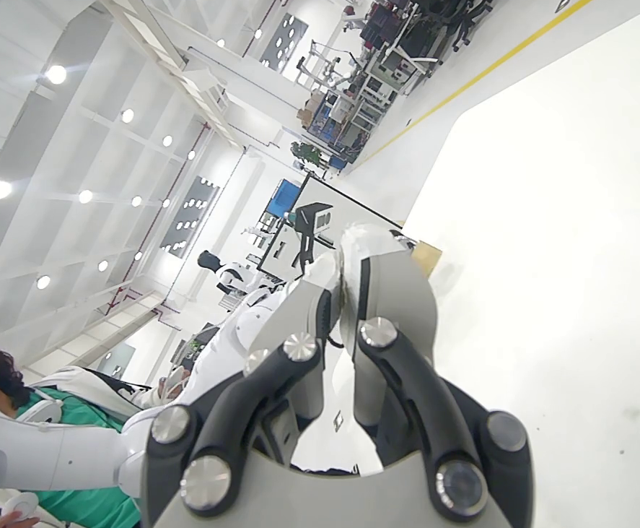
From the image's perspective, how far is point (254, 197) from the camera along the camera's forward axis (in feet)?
20.480

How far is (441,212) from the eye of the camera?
561 millimetres

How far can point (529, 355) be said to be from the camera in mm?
273

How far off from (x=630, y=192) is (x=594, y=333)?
112mm

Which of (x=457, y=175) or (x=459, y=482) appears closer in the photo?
(x=459, y=482)

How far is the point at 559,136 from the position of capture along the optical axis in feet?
1.174

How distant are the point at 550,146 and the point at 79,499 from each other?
1.142 meters

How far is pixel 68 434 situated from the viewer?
0.514m

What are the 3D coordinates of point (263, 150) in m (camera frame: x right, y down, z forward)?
(-0.921, -1.980, 6.101)

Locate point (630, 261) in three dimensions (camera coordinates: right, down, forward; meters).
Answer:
(0.212, -0.001, 0.225)

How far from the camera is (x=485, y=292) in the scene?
364 millimetres

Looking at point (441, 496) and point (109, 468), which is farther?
point (109, 468)

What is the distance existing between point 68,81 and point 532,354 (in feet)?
13.988

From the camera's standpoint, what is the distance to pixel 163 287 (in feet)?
20.770

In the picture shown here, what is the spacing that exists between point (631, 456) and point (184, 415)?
233 mm

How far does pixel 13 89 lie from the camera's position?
2.675 metres

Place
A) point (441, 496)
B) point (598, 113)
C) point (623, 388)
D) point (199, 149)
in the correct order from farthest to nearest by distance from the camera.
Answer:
point (199, 149)
point (598, 113)
point (623, 388)
point (441, 496)

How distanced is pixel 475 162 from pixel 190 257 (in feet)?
20.521

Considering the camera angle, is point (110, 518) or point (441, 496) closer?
point (441, 496)

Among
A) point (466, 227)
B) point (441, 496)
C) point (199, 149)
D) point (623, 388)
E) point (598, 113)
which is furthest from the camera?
point (199, 149)

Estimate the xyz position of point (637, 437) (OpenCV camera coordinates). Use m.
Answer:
(0.173, 0.094, 0.179)

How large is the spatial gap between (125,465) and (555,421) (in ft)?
1.899

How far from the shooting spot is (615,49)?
329mm
